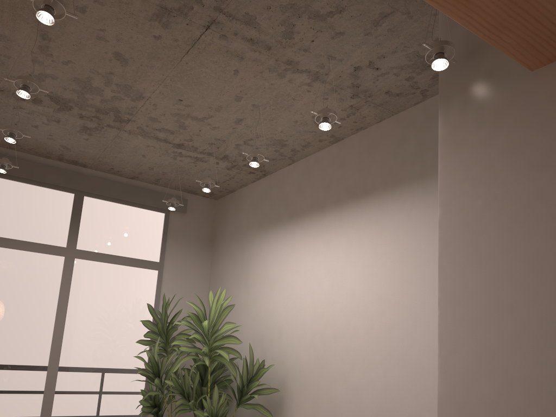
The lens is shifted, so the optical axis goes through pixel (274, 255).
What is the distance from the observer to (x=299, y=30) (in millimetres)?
2727

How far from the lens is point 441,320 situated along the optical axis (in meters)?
2.13

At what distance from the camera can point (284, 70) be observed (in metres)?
3.13

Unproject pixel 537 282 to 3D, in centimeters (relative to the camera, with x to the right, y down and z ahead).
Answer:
(99, 10, 180)

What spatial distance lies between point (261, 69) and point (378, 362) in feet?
7.03

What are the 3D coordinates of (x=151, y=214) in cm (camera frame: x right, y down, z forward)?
(-143, -47, 560)

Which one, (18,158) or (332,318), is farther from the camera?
(18,158)

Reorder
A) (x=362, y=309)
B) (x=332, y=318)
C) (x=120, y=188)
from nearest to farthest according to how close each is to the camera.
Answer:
(x=362, y=309) < (x=332, y=318) < (x=120, y=188)

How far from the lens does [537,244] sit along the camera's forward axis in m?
1.82

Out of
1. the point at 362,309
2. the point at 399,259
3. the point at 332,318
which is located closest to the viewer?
the point at 399,259

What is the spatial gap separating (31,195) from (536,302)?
4733 millimetres

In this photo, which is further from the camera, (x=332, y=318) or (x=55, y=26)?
(x=332, y=318)

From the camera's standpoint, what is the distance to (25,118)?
162 inches

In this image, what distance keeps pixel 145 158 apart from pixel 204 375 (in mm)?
2236

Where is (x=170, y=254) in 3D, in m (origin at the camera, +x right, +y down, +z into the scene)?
(-1.23, 0.00, 5.67)

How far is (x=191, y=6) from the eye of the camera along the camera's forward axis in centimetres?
260

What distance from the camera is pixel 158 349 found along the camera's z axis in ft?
16.1

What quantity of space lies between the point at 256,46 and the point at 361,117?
1.13m

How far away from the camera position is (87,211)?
5.20 metres

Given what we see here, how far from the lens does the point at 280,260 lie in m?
4.62

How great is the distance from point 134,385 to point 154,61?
3.51 m

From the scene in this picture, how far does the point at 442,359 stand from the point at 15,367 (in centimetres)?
419

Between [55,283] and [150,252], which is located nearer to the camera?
[55,283]
